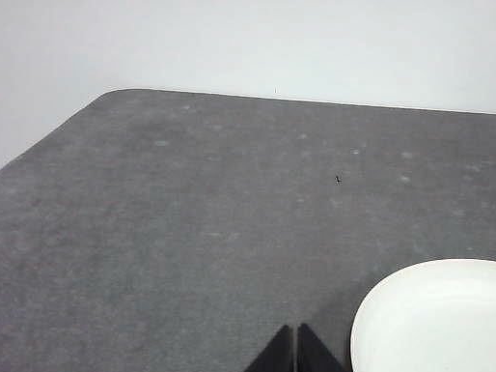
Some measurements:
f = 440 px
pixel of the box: not visible
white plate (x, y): <481, 357>
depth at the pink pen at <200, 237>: pink pen not visible
